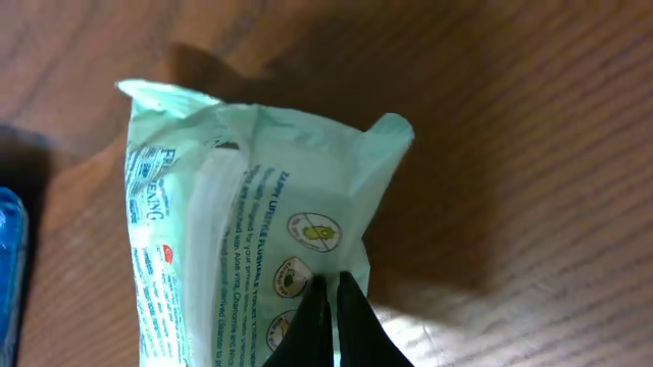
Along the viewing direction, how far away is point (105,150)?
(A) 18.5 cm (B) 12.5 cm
(B)

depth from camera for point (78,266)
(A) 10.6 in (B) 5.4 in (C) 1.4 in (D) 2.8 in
(B)

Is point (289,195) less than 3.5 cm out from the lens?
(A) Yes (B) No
(B)

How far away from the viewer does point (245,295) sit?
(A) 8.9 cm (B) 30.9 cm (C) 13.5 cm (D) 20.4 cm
(A)

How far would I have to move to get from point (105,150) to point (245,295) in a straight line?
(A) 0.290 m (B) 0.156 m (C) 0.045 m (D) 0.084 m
(D)

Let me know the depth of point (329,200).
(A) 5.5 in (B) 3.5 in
(B)

